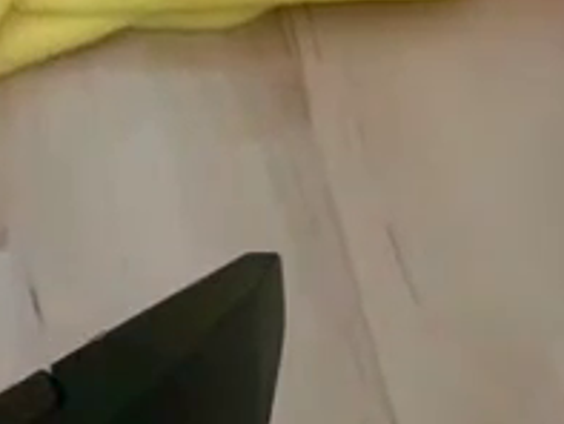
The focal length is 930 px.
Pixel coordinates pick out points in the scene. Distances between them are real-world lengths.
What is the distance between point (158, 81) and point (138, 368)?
0.25 metres

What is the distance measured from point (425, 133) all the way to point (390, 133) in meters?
0.01

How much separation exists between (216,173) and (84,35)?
66 mm

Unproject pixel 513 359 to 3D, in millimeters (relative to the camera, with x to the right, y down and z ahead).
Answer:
(67, 43, 265)

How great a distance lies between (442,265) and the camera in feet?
0.92

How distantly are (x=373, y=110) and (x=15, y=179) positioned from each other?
0.11 metres

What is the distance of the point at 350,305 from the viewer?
277mm

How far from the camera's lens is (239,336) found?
92 mm

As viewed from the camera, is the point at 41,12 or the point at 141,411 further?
the point at 41,12

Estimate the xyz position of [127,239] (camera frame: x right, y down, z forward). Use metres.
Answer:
(-0.044, 0.007, 0.291)

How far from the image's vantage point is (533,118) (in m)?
0.30

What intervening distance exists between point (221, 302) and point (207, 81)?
0.761ft

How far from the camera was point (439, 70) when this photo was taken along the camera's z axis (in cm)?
31.6

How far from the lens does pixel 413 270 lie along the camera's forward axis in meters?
0.28

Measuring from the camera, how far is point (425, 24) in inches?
12.82

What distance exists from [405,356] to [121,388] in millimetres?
201

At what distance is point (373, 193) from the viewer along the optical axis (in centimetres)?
29.4

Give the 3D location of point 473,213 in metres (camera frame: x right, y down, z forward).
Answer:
(0.061, 0.001, 0.289)

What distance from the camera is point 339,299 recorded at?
278mm

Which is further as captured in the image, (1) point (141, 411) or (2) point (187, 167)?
(2) point (187, 167)
